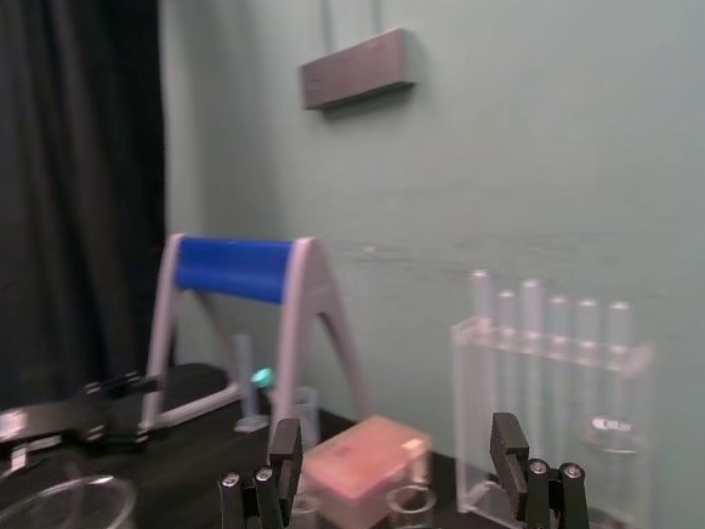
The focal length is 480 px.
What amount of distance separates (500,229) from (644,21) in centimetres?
32.9

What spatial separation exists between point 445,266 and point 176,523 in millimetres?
554

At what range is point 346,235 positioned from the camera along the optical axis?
998 mm

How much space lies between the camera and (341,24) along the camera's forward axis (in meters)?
0.91

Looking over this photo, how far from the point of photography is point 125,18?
3.889 ft

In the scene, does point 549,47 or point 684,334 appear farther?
point 549,47

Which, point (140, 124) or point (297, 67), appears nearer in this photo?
point (297, 67)

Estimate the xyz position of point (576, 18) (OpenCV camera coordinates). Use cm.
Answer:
(30.1, -33.0, 62.5)

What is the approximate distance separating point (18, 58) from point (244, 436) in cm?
95.5

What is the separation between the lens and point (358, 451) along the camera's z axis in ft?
1.61

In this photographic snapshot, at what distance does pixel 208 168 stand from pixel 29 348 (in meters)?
0.62

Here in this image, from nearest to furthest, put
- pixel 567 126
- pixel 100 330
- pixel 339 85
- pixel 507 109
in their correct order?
pixel 567 126 < pixel 507 109 < pixel 339 85 < pixel 100 330

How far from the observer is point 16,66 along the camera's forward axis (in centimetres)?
104.7

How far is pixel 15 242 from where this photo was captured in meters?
1.10

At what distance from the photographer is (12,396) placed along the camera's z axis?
3.747 ft

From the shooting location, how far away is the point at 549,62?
2.162 feet

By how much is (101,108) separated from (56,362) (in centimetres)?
59.3

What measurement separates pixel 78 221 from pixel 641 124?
41.92 inches

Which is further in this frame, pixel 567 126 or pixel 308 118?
pixel 308 118

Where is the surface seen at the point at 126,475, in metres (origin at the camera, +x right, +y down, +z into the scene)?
(-0.274, 0.256, 0.586)

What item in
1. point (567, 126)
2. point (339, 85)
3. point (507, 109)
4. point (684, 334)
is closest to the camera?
point (684, 334)

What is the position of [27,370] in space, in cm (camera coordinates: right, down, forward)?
(-75.9, 24.8, 113.2)

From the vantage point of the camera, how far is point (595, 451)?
0.30 meters
